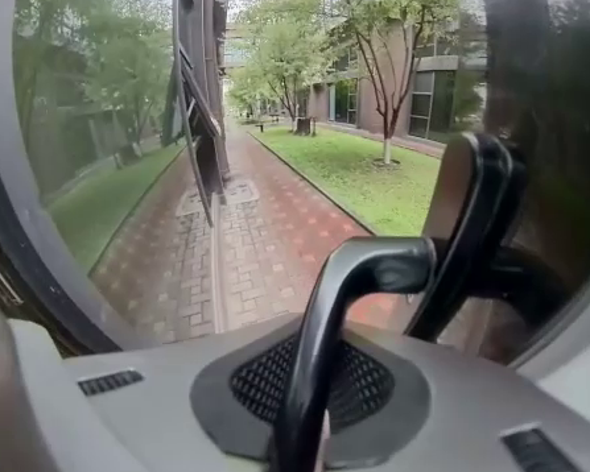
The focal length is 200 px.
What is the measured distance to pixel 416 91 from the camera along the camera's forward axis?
494.8 cm

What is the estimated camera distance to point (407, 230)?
190.9cm

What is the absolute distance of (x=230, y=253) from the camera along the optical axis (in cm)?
189.4

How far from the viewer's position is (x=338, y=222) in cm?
218.1

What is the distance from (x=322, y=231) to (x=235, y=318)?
1198mm

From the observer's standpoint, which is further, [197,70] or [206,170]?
[206,170]

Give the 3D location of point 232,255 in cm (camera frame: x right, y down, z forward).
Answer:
(-59.5, 18.8, 188.1)

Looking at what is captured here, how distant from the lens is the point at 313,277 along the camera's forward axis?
1.578m

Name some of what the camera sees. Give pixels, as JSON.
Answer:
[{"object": "door handle", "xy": [353, 282]}]

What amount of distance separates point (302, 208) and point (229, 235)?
95.8 cm

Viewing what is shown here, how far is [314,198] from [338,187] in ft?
1.532

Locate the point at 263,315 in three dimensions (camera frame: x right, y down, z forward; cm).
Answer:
(-22.0, 54.9, 132.9)

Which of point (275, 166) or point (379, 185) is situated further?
point (275, 166)

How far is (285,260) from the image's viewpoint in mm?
1768

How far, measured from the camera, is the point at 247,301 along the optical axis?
1.436m

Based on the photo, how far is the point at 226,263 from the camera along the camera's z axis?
5.881 feet

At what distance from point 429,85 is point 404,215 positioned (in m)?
5.886

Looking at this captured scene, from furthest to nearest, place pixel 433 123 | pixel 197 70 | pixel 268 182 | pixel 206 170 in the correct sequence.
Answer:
pixel 433 123
pixel 268 182
pixel 206 170
pixel 197 70
